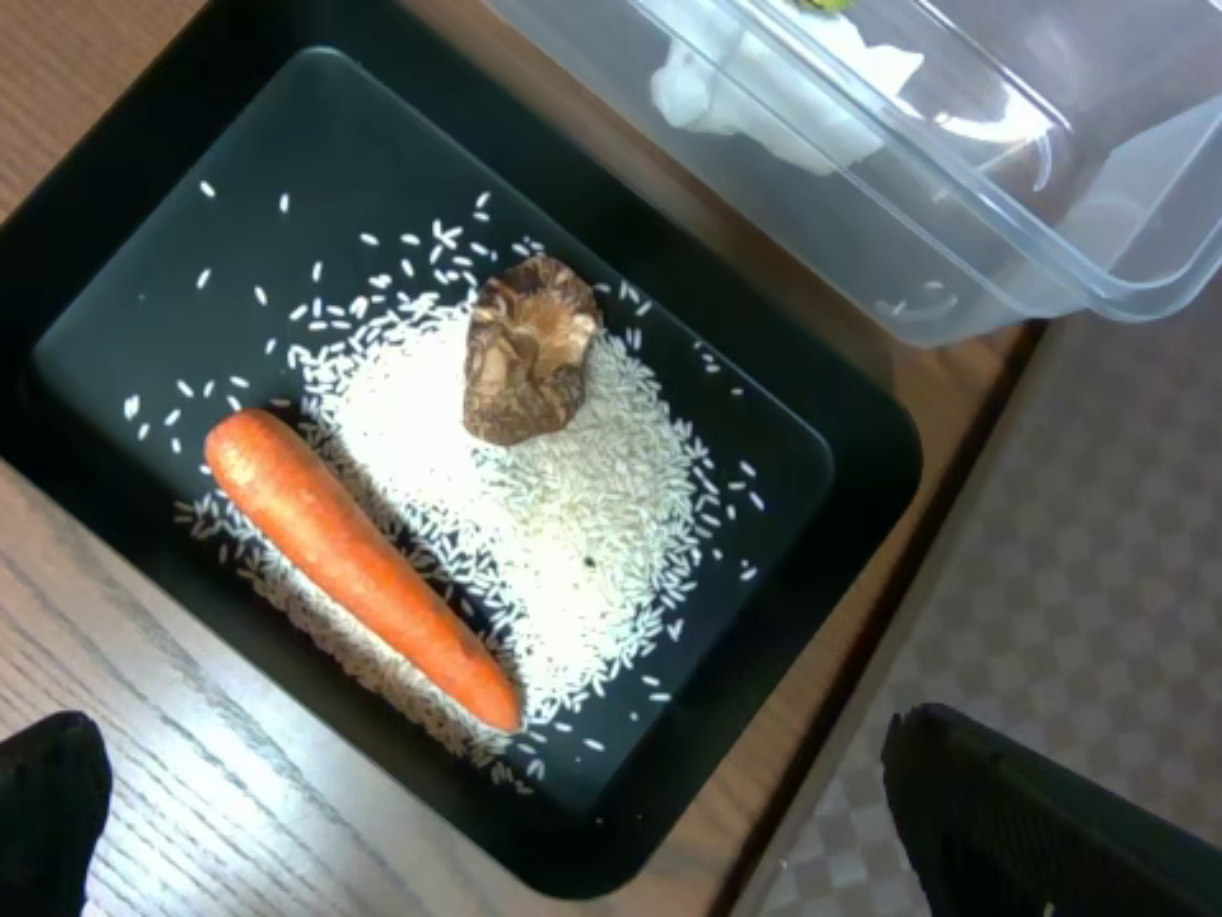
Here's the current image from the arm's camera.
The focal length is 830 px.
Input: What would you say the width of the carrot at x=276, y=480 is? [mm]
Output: 24 mm
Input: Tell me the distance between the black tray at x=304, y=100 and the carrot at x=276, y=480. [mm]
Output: 142 mm
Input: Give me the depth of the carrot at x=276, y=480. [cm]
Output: 25.3 cm
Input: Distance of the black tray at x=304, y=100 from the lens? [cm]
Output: 29.6 cm
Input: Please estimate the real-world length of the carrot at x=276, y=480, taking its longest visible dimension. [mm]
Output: 135 mm
